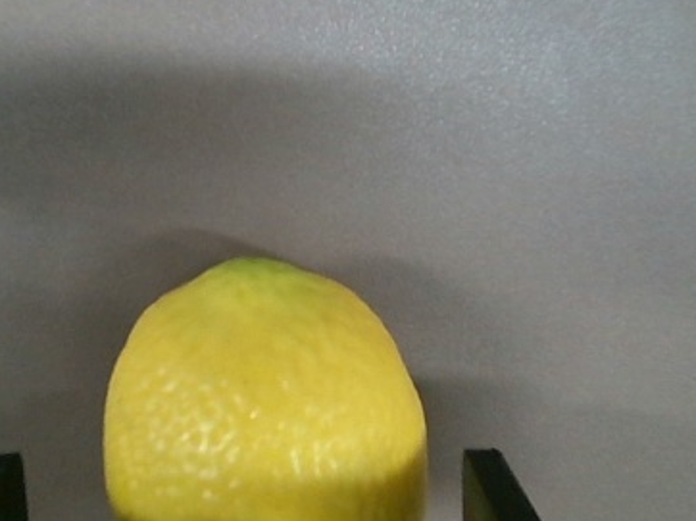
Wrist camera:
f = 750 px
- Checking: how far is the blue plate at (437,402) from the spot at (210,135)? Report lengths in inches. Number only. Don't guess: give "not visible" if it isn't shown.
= not visible
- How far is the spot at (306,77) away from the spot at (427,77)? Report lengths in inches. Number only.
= 1.0
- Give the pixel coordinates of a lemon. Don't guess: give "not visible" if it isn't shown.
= (262,443)
